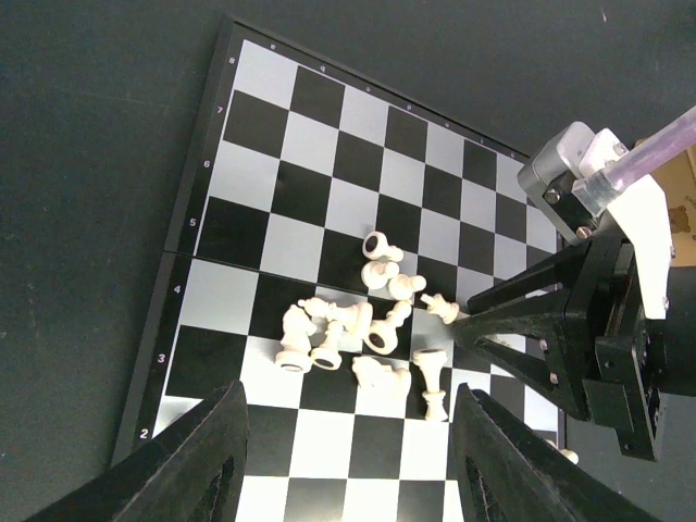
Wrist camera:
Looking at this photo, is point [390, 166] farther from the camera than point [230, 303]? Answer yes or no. Yes.
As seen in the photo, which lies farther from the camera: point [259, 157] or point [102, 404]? Point [259, 157].
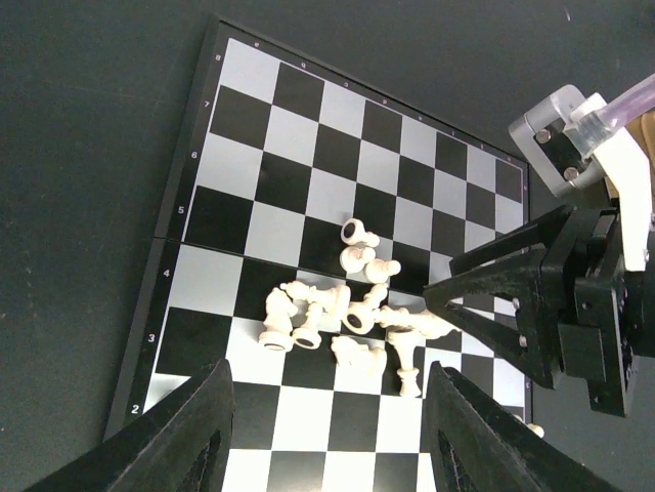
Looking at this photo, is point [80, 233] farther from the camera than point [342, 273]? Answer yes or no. No.
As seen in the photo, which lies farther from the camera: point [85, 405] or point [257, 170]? Point [257, 170].
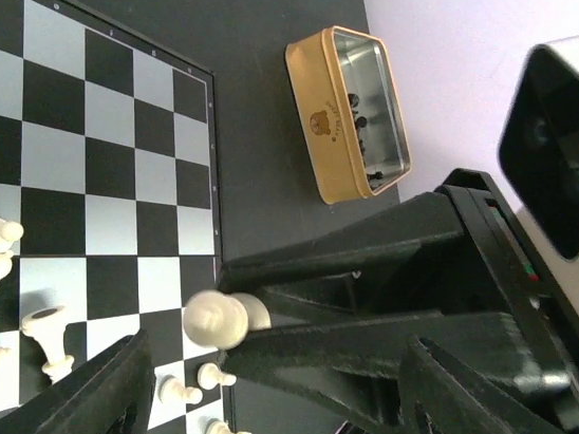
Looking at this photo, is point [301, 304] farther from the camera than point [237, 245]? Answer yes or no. No.
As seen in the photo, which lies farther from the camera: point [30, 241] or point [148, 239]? Point [148, 239].
